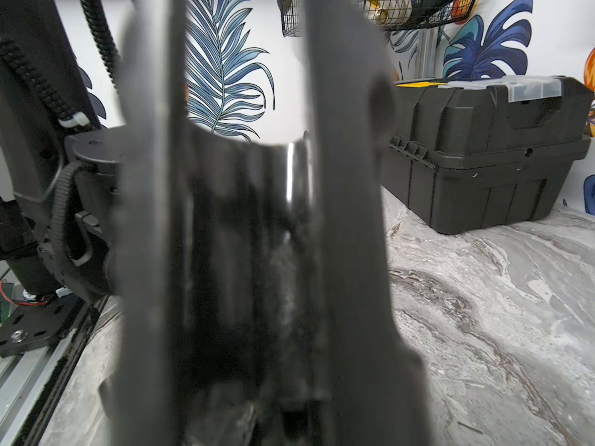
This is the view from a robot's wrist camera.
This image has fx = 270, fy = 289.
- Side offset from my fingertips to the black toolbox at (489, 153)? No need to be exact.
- right by 229 mm
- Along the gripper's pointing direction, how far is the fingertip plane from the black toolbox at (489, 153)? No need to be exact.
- 289 mm
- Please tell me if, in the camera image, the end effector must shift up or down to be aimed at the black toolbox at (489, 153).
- up
